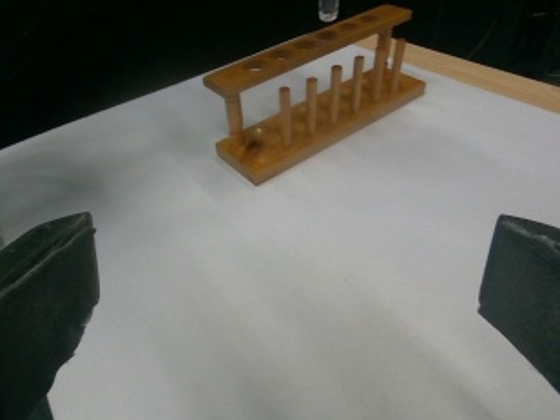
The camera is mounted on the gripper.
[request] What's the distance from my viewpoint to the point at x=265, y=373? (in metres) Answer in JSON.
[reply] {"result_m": 0.231}
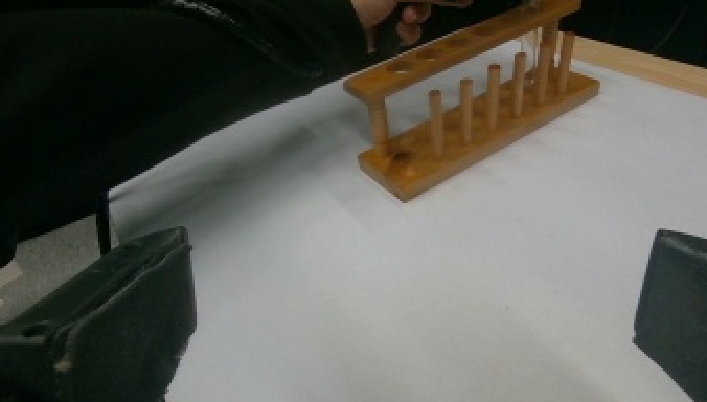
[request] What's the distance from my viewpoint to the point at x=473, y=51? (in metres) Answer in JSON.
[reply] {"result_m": 0.373}
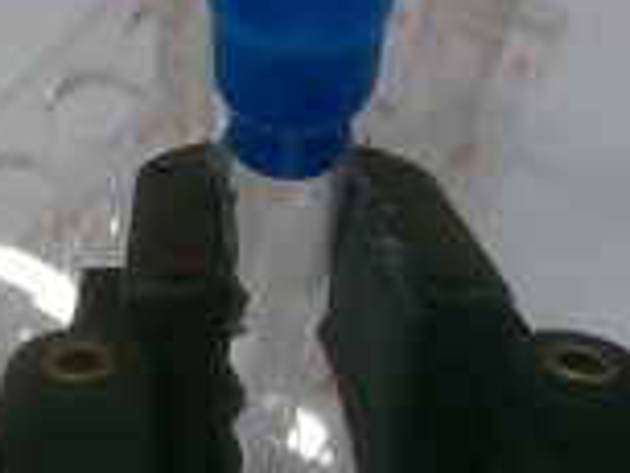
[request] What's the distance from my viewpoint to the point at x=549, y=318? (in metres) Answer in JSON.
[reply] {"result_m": 0.221}
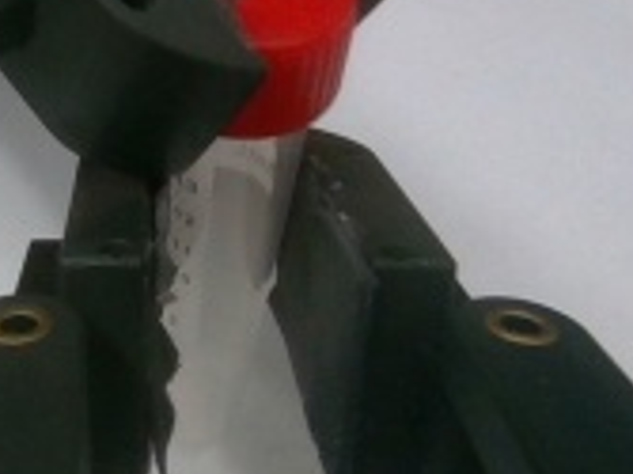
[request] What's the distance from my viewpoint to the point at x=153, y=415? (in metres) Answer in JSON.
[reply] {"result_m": 0.082}
